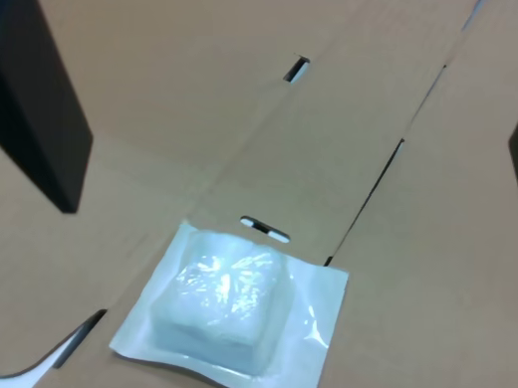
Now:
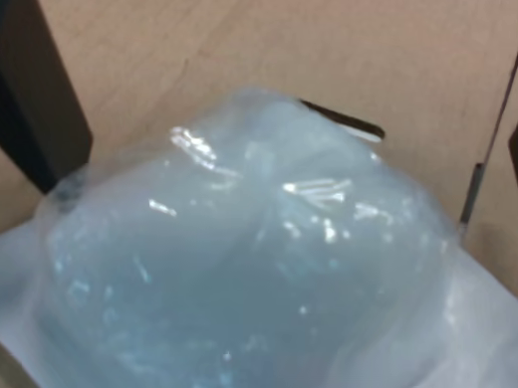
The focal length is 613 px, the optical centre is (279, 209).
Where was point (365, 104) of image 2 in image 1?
[284, 223]
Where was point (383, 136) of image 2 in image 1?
[289, 239]
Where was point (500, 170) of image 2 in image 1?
[339, 261]
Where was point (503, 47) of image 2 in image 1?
[362, 193]
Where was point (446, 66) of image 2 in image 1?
[330, 203]
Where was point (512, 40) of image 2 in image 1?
[369, 189]
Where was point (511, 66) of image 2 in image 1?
[363, 204]
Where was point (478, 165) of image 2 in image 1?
[330, 257]
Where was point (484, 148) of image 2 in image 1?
[334, 250]
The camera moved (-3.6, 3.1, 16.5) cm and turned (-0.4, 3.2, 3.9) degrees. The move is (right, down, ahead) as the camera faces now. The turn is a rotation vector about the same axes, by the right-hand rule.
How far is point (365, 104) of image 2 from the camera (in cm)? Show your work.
Same point in image 1: (284, 223)
Lens distortion: small
Corrected for the turn = (284, 223) rotated by (0.4, -3.2, -3.9) degrees = (251, 220)
Disparity in y = 220 - 104 = 116 px
Pixels from centre = 220 - 209 = 11 px
Depth = (focal length * move down - pixels from centre * move ahead) / disparity = (613 * 3.1 - 11 * 16.5) / 116 = (1900.3 - 181.5) / 116 = 1718.8 / 116 = 14.8 cm
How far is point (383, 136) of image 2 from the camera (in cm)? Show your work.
Same point in image 1: (289, 239)
Lens distortion: small
Corrected for the turn = (289, 239) rotated by (0.4, -3.2, -3.9) degrees = (257, 235)
Disparity in x = 257 - 383 = -126 px
Pixels from centre = 257 - 279 = -22 px
Depth = (focal length * move right - pixels from centre * move ahead) / disparity = (613 * (-3.6) - (-22) * 16.5) / (-126) = (-2206.8 - (-363)) / (-126) = -1843.8 / (-126) = 14.6 cm
